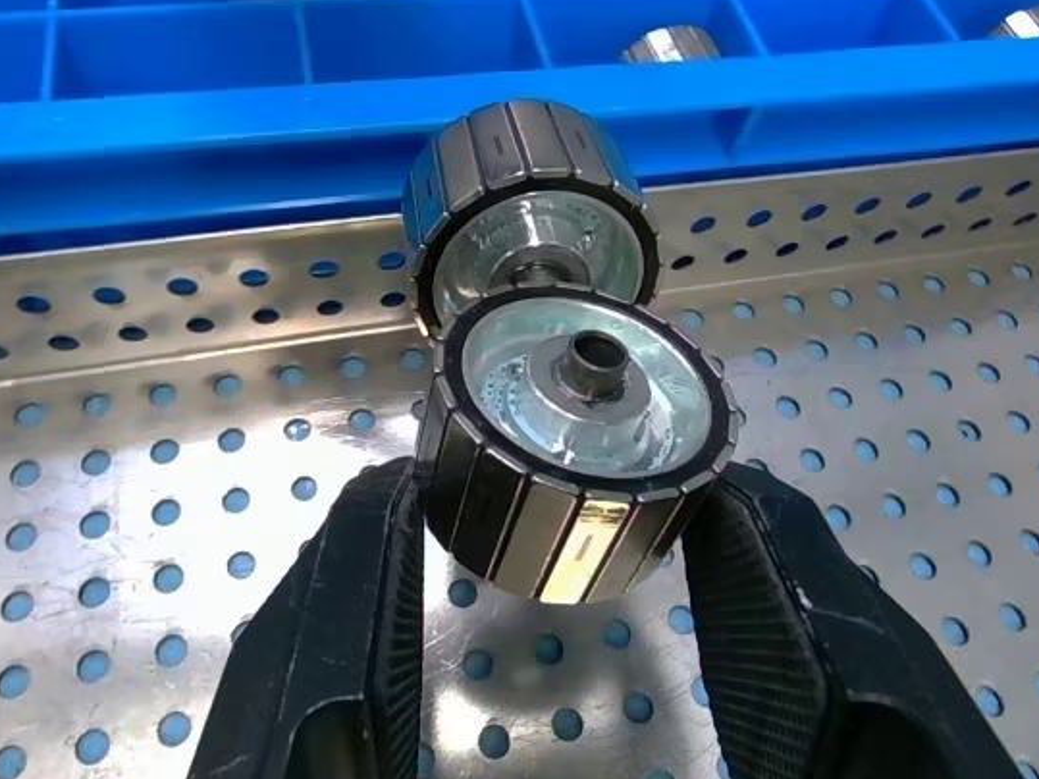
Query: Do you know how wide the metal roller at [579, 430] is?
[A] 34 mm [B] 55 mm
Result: A
